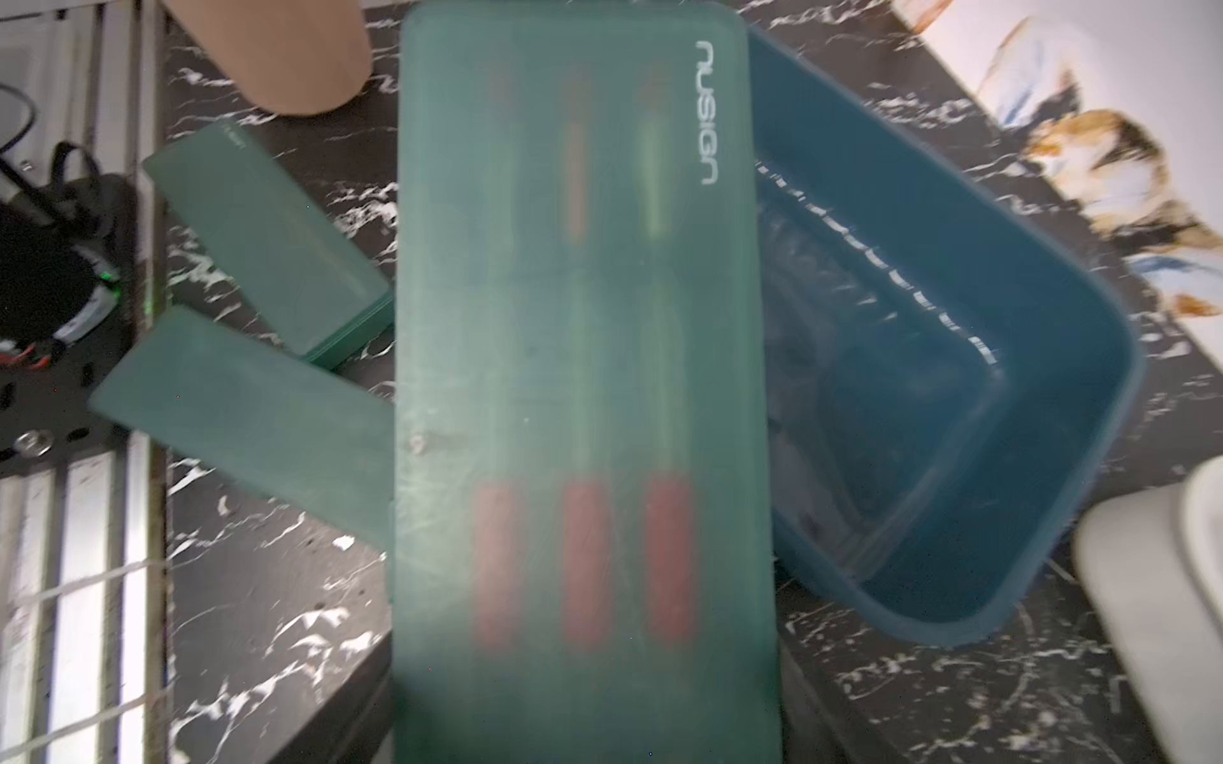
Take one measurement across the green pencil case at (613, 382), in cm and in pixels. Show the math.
True size ≈ 6.8 cm
Edge pixels: (397, 382), (764, 382)
Apparent size = 764 - 397 = 367 px
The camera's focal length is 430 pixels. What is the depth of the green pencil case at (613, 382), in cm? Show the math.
Depth = focal length * true size / apparent size = 430 * 6.8 / 367 = 8.0 cm
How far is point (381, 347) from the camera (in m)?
0.28
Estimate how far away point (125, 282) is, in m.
0.28
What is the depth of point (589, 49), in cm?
8.7
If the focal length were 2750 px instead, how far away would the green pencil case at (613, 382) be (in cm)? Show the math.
Depth = focal length * true size / apparent size = 2750 * 6.8 / 367 = 51.0 cm
